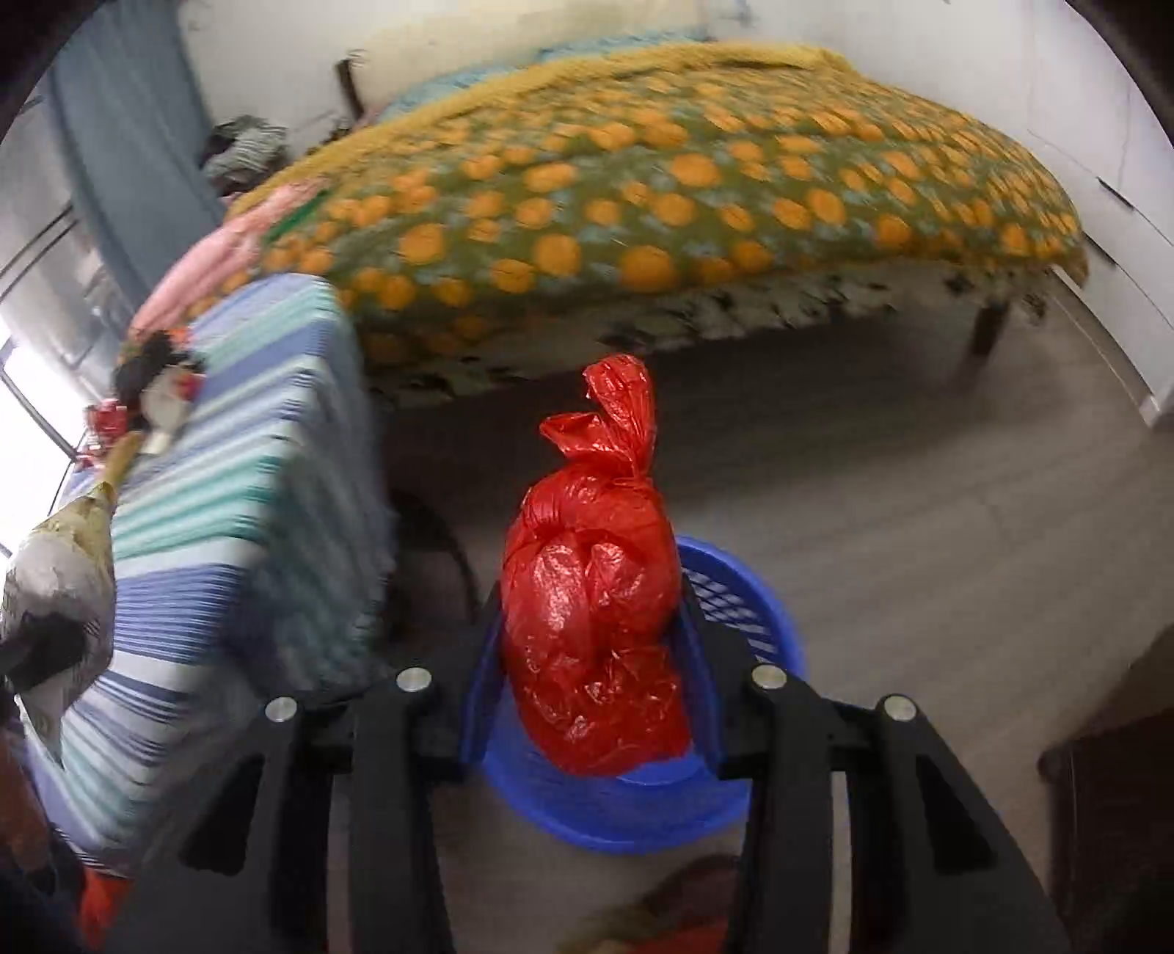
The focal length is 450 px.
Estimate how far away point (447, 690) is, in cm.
7.6
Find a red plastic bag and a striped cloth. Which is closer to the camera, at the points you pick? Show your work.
Red plastic bag: pixel (593, 564), depth ≈ 10.0 cm
Striped cloth: pixel (250, 538), depth ≈ 18.4 cm
Compare the depths: 10.0 < 18.4
Answer: red plastic bag
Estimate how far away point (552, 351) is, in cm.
60.1
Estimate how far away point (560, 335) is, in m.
0.573
